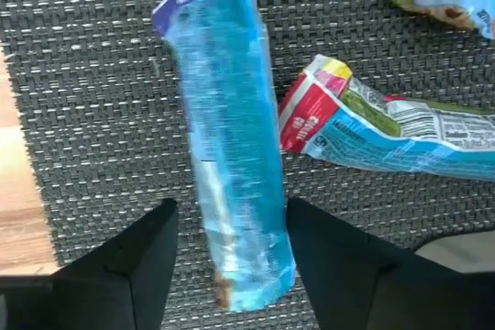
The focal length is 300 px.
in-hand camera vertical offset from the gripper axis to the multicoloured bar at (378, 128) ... 3 centimetres up
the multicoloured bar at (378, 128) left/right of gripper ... Right
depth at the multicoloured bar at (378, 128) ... 9 centimetres
